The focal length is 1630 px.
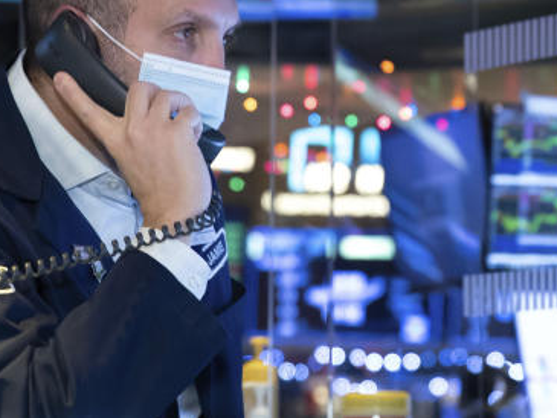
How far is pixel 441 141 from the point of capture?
3425 millimetres

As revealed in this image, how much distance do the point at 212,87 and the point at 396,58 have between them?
122 cm

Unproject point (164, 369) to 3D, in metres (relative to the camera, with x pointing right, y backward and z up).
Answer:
(-0.12, -1.70, -0.17)

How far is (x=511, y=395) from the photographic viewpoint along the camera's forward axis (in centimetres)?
327

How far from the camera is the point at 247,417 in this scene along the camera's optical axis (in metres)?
3.27

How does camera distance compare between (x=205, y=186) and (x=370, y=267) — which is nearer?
(x=205, y=186)

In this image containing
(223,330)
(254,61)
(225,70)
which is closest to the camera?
(223,330)

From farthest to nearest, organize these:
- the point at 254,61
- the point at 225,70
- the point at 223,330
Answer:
the point at 254,61, the point at 225,70, the point at 223,330

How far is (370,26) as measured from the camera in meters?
3.38

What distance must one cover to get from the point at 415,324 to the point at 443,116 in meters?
0.44

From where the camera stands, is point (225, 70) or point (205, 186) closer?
point (205, 186)

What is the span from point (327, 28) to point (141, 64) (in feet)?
4.20

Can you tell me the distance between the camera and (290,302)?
3.40 metres

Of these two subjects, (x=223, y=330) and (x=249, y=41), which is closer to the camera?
(x=223, y=330)

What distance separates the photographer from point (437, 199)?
3387mm

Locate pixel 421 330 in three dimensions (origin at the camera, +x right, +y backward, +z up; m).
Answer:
(0.29, -3.35, -0.25)

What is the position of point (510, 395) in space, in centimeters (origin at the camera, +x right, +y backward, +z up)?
(46, -327, -37)

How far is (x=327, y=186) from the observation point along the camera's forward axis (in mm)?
3376

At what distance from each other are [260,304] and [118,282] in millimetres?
1744

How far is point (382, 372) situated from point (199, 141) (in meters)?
1.37

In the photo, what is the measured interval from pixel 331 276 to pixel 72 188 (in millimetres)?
1411

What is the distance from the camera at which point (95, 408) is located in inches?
65.1

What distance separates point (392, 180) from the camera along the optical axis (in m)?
3.40
